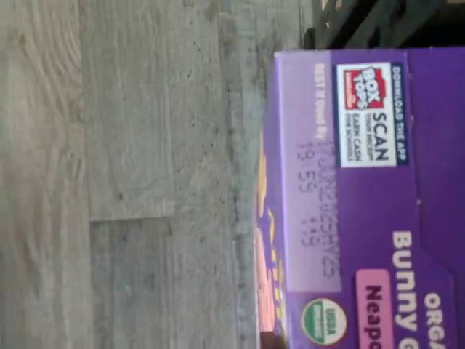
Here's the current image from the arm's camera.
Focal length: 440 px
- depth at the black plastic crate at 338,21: 33.4 cm
